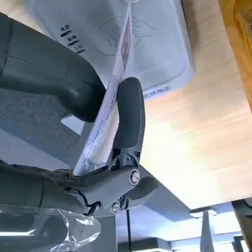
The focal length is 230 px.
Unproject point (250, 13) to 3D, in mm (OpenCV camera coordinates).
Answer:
(63, -58, 120)

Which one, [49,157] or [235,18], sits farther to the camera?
[49,157]

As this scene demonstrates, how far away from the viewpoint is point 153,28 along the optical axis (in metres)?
0.150

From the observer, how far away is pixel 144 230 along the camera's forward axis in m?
4.191

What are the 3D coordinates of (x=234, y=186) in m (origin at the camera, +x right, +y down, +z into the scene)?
(0.224, 0.127, 0.484)

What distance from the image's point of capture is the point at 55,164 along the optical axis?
6.167ft

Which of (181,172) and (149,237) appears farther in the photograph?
(149,237)

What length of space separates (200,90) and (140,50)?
109 mm

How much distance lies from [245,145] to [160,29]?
26.9 cm

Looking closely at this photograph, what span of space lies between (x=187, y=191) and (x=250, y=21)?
0.416 m

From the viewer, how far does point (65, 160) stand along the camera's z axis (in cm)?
184.3

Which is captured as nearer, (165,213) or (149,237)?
(165,213)

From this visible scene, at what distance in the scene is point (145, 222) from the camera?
3.684 m

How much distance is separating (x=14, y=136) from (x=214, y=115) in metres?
1.507

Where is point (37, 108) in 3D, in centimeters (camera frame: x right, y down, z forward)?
(-52.5, -10.4, 131.4)

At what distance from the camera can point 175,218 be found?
11.970ft

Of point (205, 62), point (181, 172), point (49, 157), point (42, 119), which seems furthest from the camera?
point (49, 157)

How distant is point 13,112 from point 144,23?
1361 mm

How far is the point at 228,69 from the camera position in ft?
0.745

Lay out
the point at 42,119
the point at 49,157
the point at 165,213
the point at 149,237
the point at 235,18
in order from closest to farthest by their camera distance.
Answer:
the point at 235,18
the point at 42,119
the point at 49,157
the point at 165,213
the point at 149,237

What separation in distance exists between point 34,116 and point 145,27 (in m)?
1.350

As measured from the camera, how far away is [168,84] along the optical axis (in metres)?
0.192

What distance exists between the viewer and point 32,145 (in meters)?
1.616
